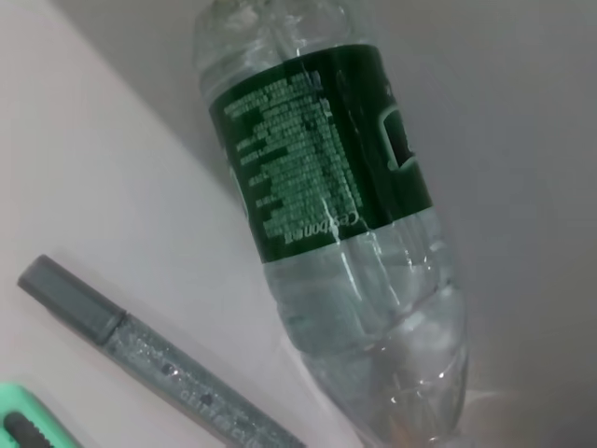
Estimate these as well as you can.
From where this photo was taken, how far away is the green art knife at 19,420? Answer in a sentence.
The camera depth at the green art knife at 19,420 is 17.4 centimetres.
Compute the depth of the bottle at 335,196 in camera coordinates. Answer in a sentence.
By my estimate, the bottle at 335,196 is 16.0 centimetres from the camera.
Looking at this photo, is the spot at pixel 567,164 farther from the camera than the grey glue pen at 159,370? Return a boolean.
True
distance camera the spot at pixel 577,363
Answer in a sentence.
In camera coordinates, the spot at pixel 577,363 has a depth of 24.6 centimetres.
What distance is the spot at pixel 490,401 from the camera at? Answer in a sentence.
Relative to the camera, the spot at pixel 490,401 sits at a depth of 23.1 centimetres.
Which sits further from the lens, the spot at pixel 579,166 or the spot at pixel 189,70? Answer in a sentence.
Of the spot at pixel 189,70 and the spot at pixel 579,166, the more remote from the camera is the spot at pixel 579,166.
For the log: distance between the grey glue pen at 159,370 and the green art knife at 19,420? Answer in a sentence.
The 3D distance between the grey glue pen at 159,370 and the green art knife at 19,420 comes to 4.4 centimetres.
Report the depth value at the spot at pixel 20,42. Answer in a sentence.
The spot at pixel 20,42 has a depth from the camera of 18.9 centimetres.
